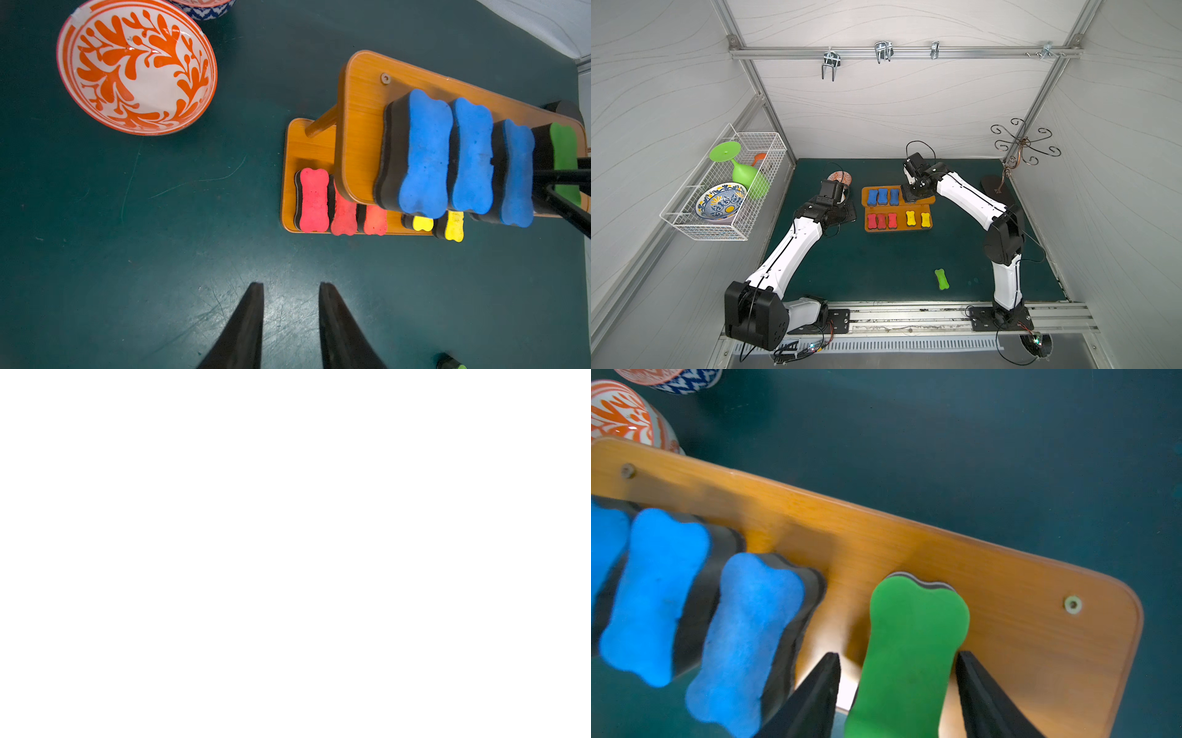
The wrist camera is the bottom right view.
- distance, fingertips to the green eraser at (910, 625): 2.9 centimeters
